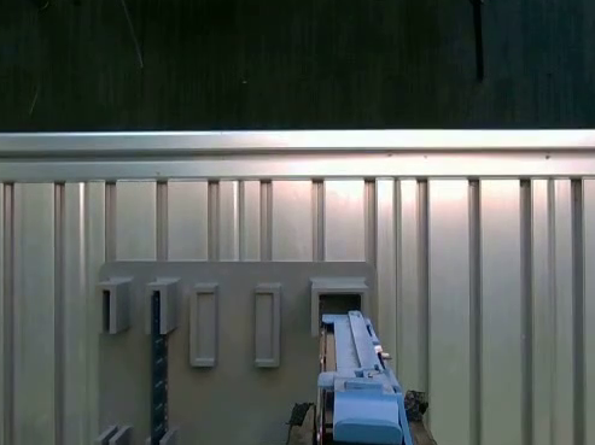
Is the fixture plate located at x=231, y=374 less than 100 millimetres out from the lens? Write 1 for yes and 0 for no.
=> 0
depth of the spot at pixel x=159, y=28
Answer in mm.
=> 1214 millimetres
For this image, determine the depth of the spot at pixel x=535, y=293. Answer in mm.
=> 352 millimetres
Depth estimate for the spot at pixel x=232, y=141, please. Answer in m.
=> 0.364 metres
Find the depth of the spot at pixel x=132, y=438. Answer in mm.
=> 360 millimetres
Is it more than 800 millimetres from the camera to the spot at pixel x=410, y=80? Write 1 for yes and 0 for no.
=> 1
